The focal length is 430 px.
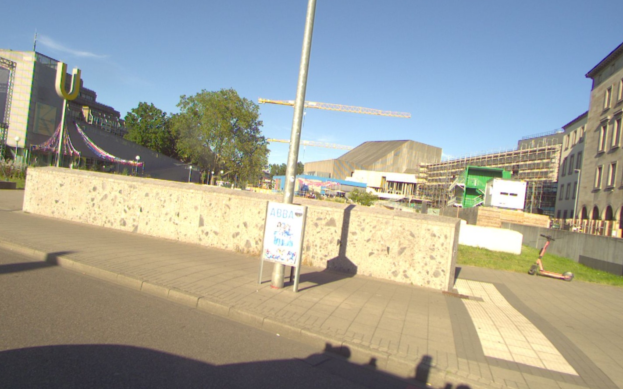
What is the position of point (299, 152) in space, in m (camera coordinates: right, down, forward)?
(-0.20, -0.62, 6.67)

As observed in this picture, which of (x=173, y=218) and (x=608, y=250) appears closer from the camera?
(x=173, y=218)

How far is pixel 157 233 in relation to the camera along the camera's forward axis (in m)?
10.9

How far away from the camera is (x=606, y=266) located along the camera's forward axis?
16.6 metres

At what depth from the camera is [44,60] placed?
50443 mm

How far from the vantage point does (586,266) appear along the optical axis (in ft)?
60.5

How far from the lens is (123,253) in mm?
7701

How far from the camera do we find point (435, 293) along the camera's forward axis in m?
8.85

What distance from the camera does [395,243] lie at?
30.7 feet

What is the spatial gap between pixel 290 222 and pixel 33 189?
368 inches

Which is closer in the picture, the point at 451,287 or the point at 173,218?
the point at 451,287

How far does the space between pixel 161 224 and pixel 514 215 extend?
125 ft

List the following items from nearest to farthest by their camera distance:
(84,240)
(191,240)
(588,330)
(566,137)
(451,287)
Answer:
(588,330) < (84,240) < (451,287) < (191,240) < (566,137)

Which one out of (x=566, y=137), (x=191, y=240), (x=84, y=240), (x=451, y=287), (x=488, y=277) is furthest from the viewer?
(x=566, y=137)

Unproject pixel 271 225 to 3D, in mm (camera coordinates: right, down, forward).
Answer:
(-630, 462, 6663)

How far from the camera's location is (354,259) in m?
9.56

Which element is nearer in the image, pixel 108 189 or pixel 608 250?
pixel 108 189

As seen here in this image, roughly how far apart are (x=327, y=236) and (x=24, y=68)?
5457cm

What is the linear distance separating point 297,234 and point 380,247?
11.2 feet

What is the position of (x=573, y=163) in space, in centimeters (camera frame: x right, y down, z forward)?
(4041, -456, 6836)

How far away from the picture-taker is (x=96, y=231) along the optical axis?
33.5ft

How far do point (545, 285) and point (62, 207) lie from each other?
13059 mm

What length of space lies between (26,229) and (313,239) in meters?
6.17
